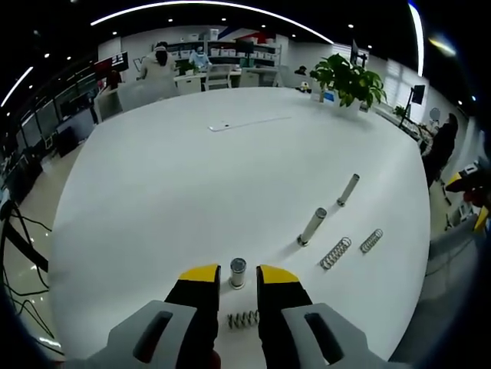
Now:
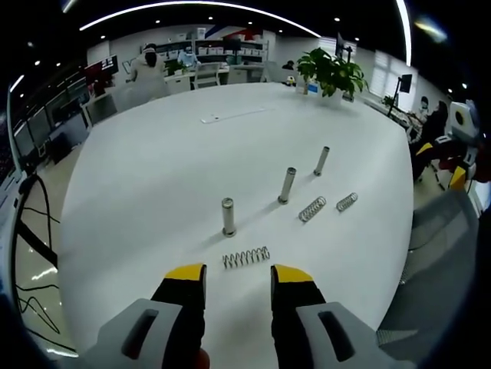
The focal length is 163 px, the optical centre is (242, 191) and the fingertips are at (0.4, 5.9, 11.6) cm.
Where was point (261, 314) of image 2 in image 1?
out of view
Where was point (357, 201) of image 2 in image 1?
[381, 237]
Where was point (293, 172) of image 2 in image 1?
[322, 215]
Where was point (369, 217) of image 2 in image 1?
[391, 257]
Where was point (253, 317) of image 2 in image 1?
out of view
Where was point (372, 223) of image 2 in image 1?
[393, 263]
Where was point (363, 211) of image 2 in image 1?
[385, 249]
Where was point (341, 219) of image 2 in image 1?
[365, 261]
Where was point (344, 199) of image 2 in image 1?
[369, 238]
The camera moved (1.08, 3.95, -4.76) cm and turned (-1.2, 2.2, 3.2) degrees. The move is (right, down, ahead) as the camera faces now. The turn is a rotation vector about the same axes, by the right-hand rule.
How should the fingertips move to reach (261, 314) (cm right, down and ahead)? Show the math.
Match in image 1: out of view, so can't triangulate
Depth by eye ≈ 13.1 cm
Right of the camera ≈ 2.0 cm
Down from the camera ≈ 12.5 cm
From the fingertips = (right, down, depth) − fingertips = (2.0, 12.5, 13.1) − (0.4, 5.9, 11.6) = (1.6, 6.6, 1.5) cm
If I closed now, would that point be between the fingertips? no
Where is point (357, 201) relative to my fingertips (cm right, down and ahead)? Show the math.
Match in image 1: (381, 237)
Lens distortion: too large to triangulate
Depth by eye ≈ 24.1 cm
Right of the camera ≈ 20.9 cm
Down from the camera ≈ 1.7 cm
From the fingertips = (right, down, depth) − fingertips = (20.9, 1.7, 24.1) − (0.4, 5.9, 11.6) = (20.5, -4.2, 12.5) cm
If I closed now, would that point be between the fingertips? no
